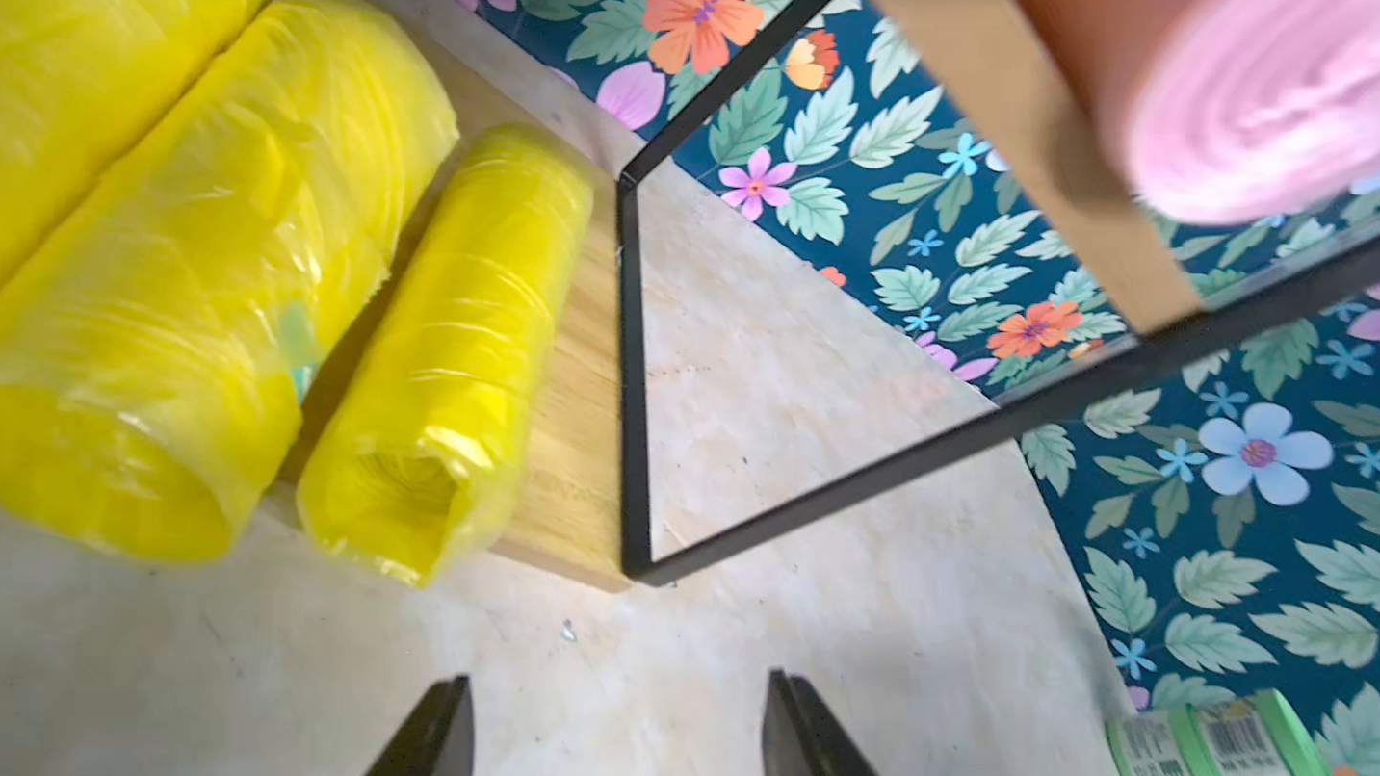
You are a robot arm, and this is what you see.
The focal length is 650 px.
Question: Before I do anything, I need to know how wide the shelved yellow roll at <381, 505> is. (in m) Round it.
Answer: 0.04m

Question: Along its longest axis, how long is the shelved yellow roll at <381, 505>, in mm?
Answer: 145mm

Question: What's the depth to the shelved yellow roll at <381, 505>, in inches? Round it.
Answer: 6in

